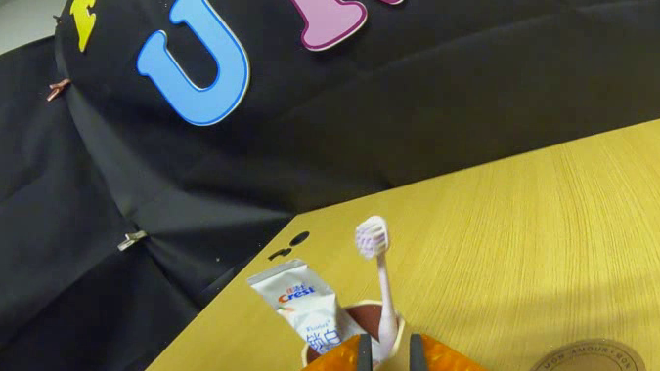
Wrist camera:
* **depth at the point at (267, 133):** 65.5 centimetres
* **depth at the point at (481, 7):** 33.7 centimetres
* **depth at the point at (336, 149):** 62.8 centimetres
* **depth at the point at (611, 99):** 31.9 centimetres
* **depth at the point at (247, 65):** 55.4 centimetres
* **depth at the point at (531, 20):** 31.5 centimetres
